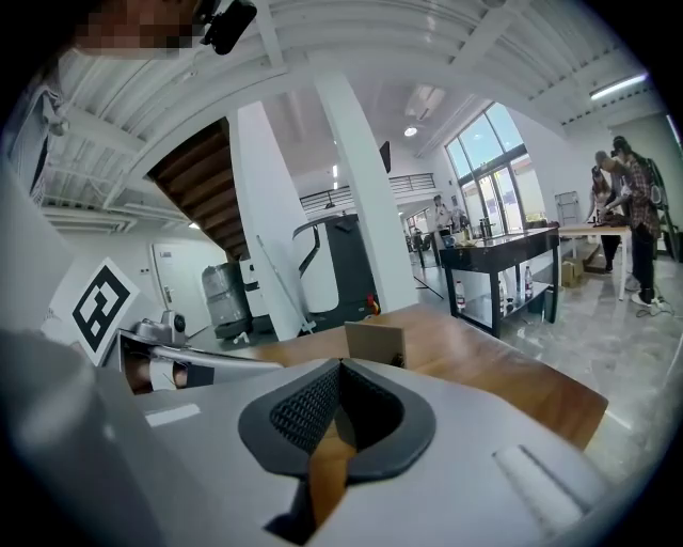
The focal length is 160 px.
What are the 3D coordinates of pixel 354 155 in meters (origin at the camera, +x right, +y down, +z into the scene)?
(0.076, -0.710, 0.833)

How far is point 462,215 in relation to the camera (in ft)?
14.631

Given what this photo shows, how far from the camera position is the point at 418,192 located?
5.357 metres

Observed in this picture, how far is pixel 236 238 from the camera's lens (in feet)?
8.141

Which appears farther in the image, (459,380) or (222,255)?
(222,255)

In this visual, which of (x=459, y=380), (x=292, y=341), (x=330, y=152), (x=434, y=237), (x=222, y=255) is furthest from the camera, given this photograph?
(x=330, y=152)

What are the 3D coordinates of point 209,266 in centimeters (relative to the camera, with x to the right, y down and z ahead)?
(-180.4, -10.8, 183.9)

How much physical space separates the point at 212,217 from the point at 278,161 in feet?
4.419

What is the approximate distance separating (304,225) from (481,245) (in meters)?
1.292

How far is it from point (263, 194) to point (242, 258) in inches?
32.97

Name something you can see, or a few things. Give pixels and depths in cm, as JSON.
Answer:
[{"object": "pen holder", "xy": [377, 343], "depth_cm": 17.2}]

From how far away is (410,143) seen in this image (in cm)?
492.5

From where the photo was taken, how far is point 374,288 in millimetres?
1361

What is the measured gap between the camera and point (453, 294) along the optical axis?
1097 millimetres

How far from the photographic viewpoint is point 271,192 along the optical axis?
1573mm

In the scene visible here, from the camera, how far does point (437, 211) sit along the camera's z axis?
301.3 cm

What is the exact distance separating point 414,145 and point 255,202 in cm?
689.5

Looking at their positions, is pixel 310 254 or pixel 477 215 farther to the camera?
pixel 477 215
